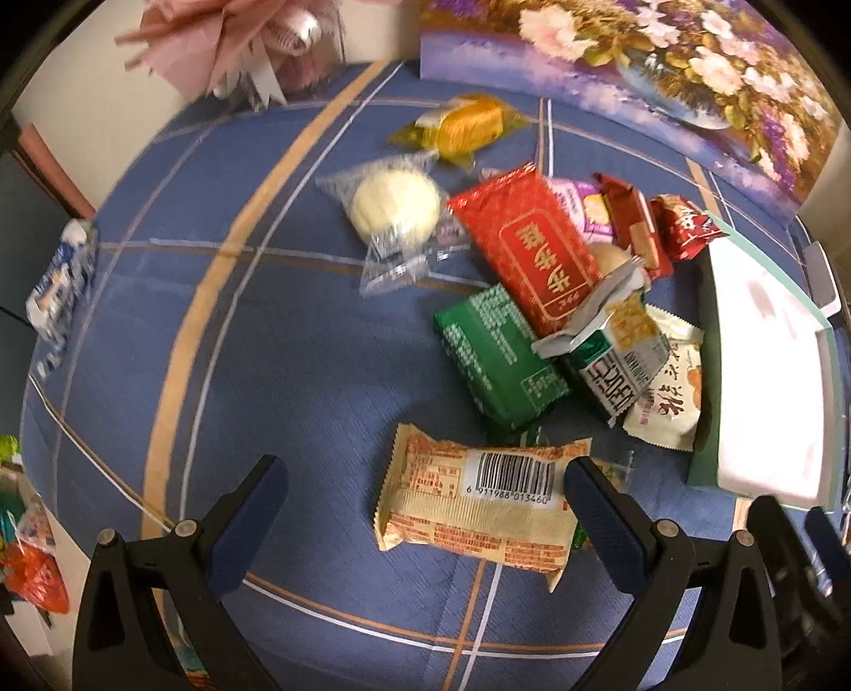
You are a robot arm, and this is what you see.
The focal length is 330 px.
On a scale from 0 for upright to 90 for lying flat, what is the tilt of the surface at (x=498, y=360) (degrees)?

88

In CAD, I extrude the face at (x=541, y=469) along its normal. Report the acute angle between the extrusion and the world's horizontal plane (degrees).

58

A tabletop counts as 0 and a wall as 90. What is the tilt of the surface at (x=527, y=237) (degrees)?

23

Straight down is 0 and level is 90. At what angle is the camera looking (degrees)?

20

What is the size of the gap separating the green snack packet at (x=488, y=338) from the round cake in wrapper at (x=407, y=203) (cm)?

4

